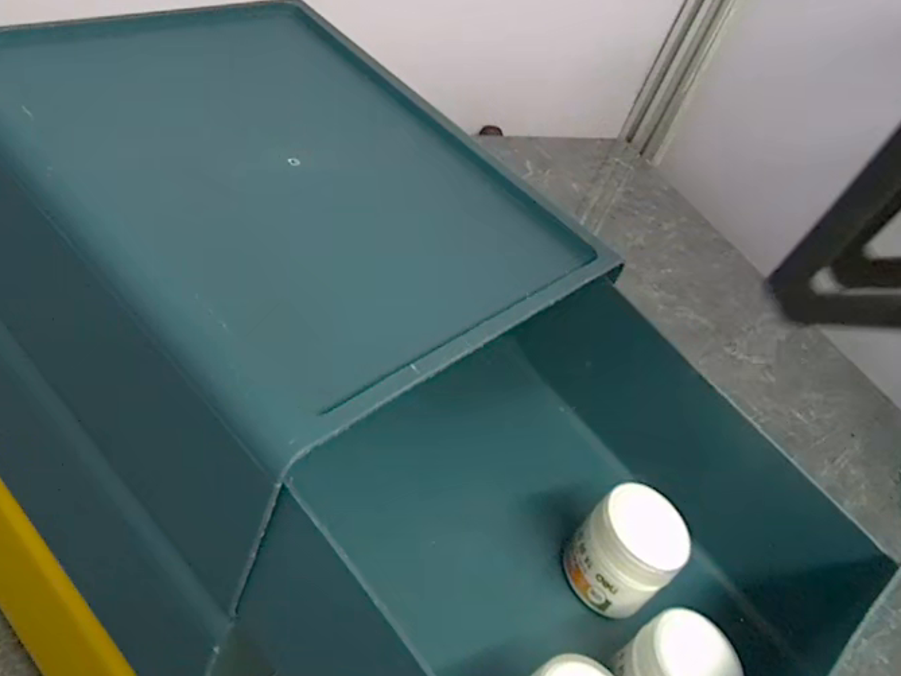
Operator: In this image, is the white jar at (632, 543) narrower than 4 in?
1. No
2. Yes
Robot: 2
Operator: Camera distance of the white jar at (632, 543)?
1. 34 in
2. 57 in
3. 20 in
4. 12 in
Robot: 4
